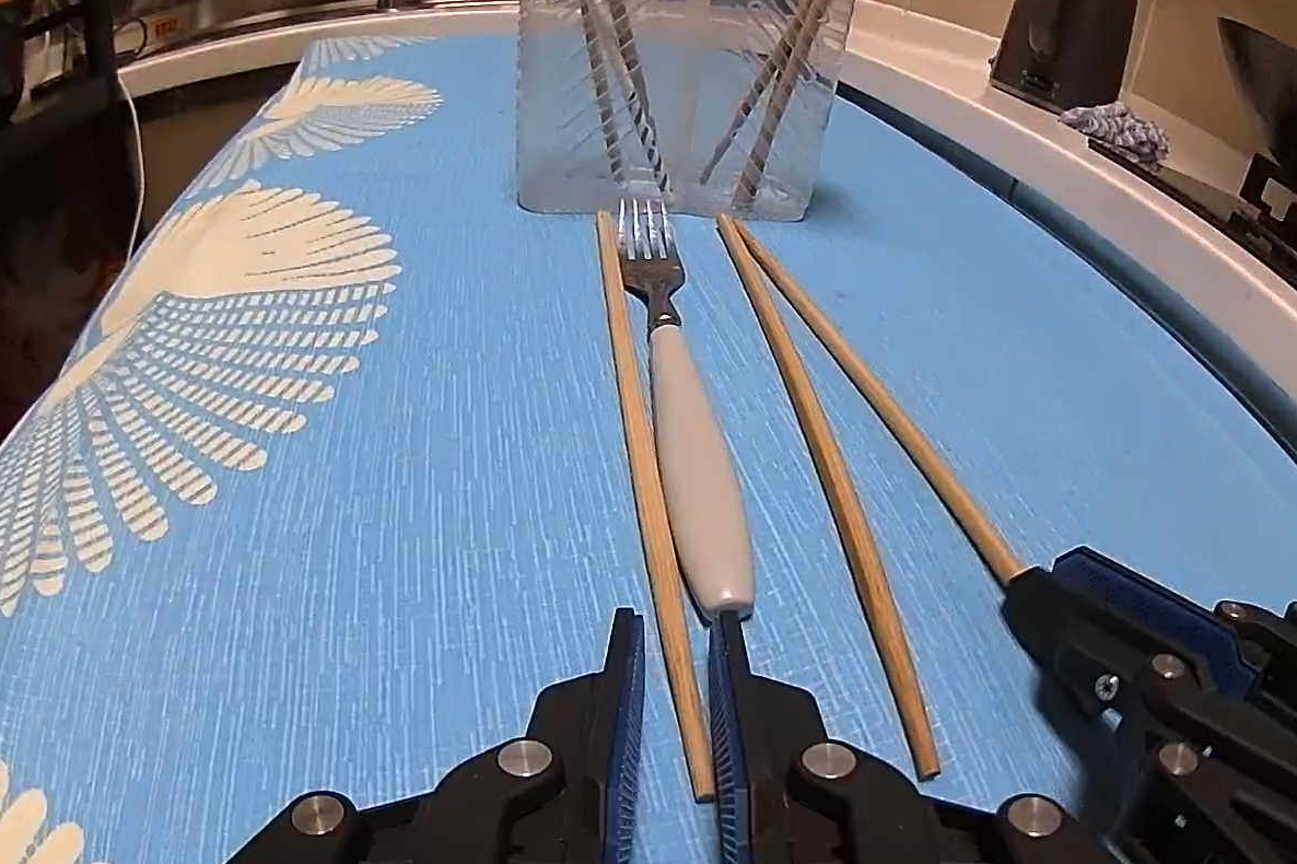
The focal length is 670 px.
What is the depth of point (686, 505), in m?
0.151
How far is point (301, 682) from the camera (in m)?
0.114
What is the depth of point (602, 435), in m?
0.179
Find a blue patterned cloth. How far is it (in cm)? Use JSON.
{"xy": [308, 516], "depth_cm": 14.5}
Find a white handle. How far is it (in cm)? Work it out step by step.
Position in the image: (698, 477)
Opposite edges: (661, 477), (732, 462)
Size in pixels = sqrt((732 - 661)**2 + (477 - 462)**2) = 73 px
Real size ~ 1.7 cm
Distance from the camera = focal length * real size / size in pixels = 670 * 1.7 / 73 = 15.6 cm
